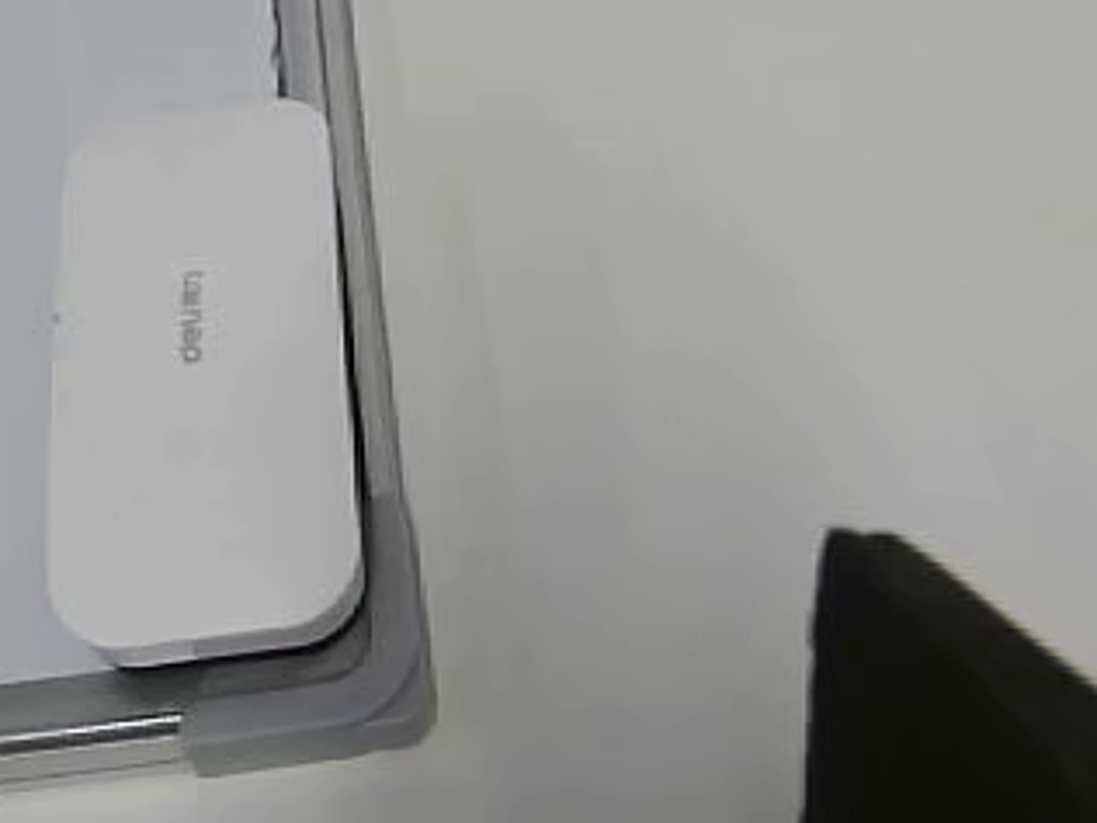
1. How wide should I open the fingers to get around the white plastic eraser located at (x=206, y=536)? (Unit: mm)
Around 60 mm, I'd say.
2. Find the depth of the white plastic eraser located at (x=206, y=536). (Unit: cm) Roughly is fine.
Close to 32 cm.
